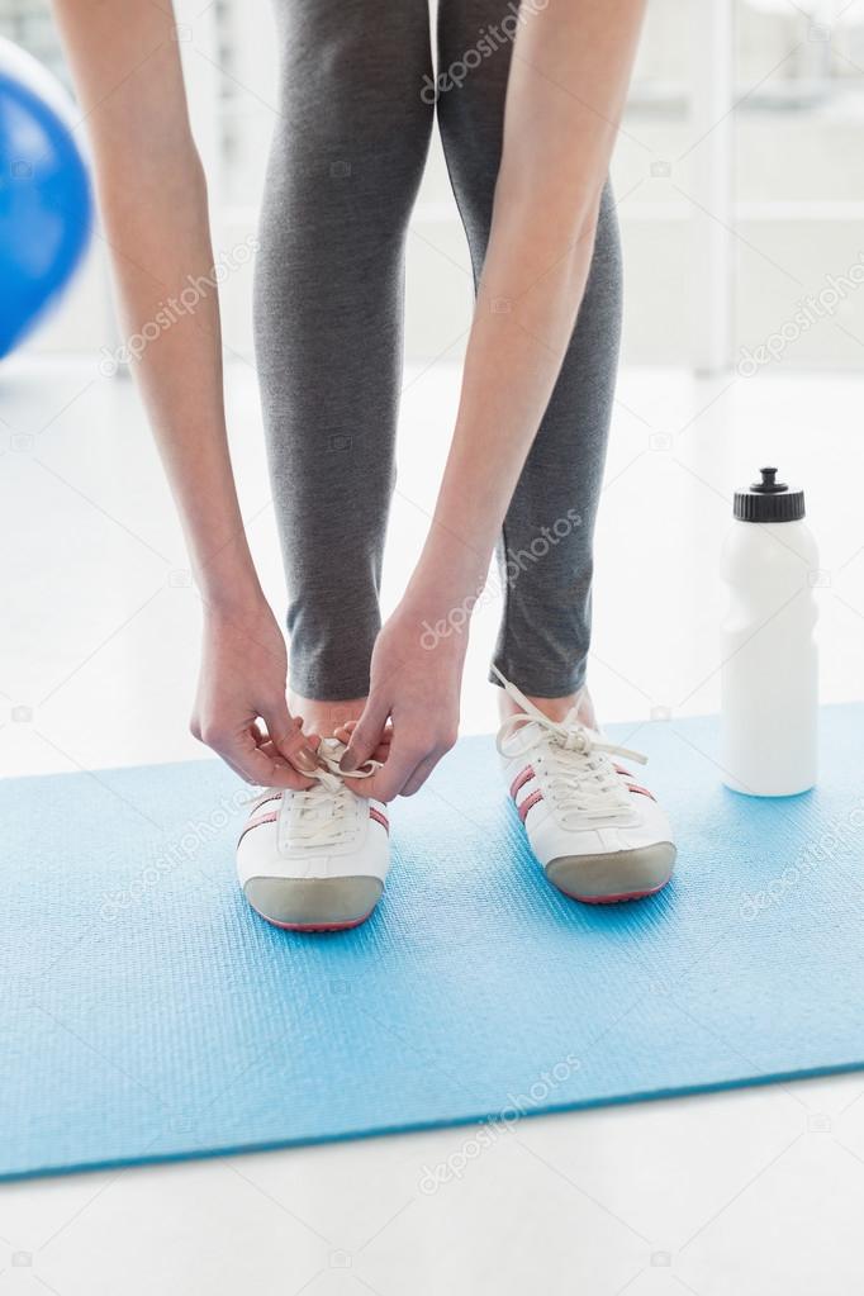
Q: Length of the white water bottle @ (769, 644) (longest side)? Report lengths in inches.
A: About 9 in.
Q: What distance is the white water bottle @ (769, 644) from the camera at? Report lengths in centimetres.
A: It's about 154 cm away.
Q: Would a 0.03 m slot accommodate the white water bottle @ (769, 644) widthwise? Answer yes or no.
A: No
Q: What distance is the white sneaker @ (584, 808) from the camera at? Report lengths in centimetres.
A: Around 143 cm.
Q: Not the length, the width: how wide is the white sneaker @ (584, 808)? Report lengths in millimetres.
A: Looks like 90 mm.
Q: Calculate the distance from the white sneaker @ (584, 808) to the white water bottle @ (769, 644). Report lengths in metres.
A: Straight line: 0.20 m.
